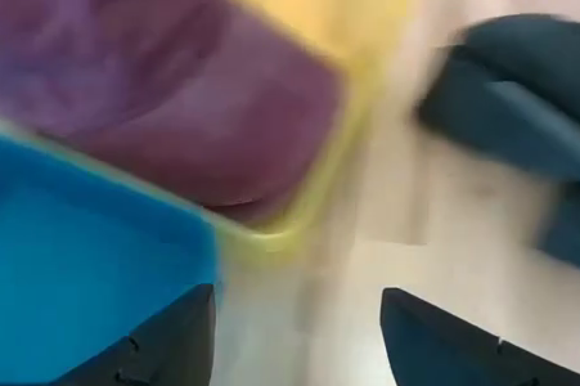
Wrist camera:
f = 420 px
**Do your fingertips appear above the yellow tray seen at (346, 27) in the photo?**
no

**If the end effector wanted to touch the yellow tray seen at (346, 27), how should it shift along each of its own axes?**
right by 51mm / up by 94mm / forward by 258mm

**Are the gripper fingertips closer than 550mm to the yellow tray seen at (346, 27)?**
yes

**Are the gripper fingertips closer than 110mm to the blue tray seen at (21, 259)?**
no

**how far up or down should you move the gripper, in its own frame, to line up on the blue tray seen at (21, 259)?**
down by 56mm

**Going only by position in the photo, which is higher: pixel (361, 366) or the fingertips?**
the fingertips

